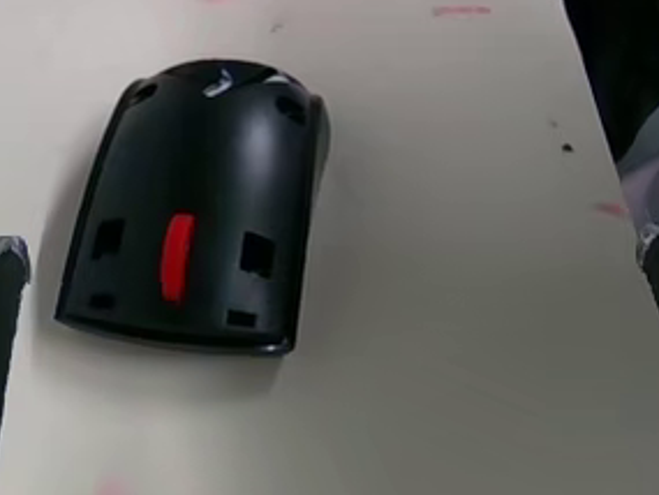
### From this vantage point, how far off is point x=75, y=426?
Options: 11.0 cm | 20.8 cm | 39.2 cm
20.8 cm

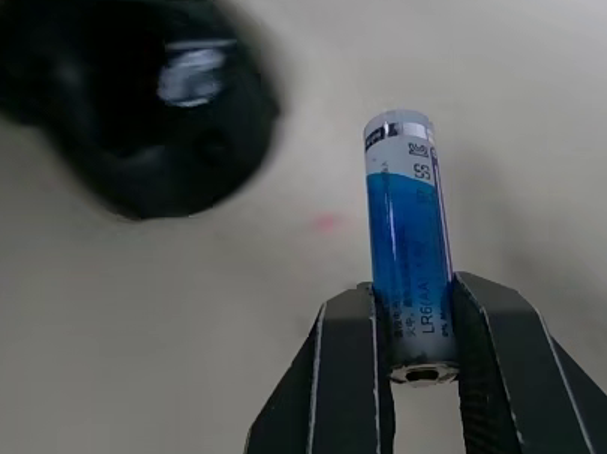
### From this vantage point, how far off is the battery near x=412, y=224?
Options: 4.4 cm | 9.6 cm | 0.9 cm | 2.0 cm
9.6 cm

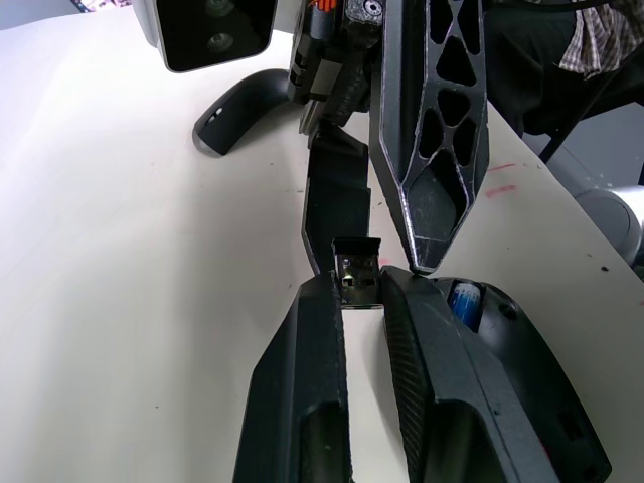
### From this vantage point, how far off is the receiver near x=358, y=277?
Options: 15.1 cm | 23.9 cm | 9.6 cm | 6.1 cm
9.6 cm

